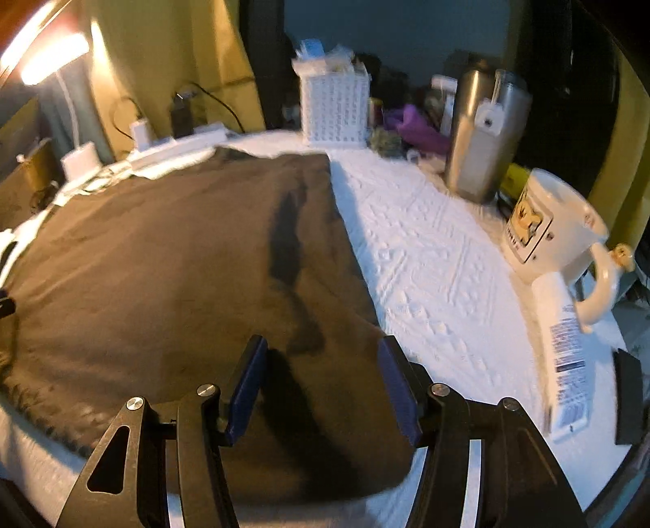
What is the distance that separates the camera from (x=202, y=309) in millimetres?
140

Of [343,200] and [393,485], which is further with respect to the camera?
[343,200]

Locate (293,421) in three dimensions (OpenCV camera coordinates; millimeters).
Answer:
(-14, 67, 101)

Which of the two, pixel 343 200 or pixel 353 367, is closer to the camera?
pixel 353 367

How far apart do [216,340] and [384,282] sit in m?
0.11

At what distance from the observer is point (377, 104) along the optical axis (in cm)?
37.0

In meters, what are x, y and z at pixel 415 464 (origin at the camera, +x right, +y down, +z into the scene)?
(0.046, 0.093, 0.092)

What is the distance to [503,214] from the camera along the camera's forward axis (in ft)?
0.76

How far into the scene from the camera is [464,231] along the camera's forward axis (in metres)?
0.21

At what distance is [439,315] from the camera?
0.494 ft

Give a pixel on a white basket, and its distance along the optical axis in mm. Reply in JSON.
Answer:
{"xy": [334, 108], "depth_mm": 293}

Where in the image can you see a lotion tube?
(566, 361)

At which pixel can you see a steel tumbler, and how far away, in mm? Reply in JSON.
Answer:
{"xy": [483, 138], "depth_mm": 179}

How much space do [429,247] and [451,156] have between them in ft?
0.45

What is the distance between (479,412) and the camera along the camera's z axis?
0.210 ft

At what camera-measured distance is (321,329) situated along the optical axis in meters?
0.13

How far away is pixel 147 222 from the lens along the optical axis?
0.21 metres

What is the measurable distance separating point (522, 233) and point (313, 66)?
32.0 cm

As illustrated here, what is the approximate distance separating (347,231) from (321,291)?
7.3 centimetres

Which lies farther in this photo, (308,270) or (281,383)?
(308,270)

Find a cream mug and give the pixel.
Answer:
(544, 224)
